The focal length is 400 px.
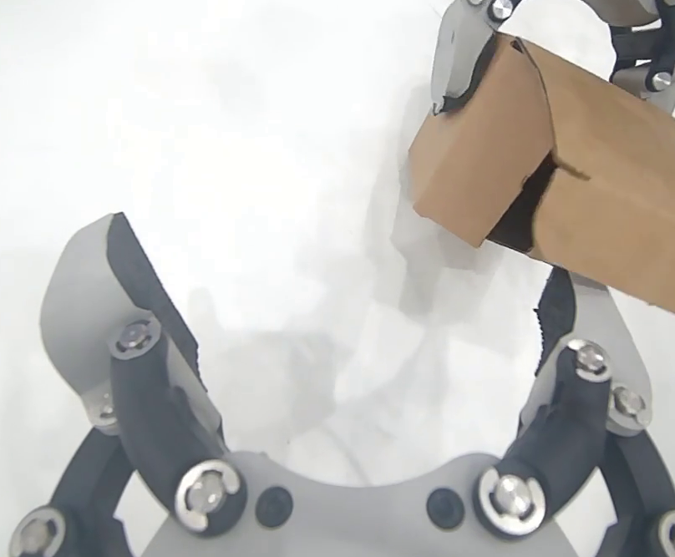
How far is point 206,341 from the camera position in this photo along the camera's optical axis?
186mm

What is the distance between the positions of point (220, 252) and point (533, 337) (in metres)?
0.17

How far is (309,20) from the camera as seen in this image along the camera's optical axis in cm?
24.6

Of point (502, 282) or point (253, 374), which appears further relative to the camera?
point (502, 282)

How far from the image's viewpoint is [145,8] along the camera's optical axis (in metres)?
0.22

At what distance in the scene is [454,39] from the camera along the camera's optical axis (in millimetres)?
145

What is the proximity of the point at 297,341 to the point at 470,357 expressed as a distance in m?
0.09

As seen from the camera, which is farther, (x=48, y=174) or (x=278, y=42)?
(x=278, y=42)

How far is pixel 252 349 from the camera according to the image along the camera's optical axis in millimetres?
189

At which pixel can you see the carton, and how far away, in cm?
[631,213], 9.6 cm

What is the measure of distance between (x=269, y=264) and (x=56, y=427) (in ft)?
0.35

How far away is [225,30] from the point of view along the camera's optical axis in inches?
9.04

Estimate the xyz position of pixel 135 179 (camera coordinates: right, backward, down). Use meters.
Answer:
(-0.099, -0.196, -0.049)

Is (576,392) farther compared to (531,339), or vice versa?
(531,339)

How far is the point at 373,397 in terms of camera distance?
0.20m

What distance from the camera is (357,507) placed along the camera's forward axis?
2.23 inches

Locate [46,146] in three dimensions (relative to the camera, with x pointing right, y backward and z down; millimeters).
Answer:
(-141, -190, -63)

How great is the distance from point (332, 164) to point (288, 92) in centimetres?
5.4
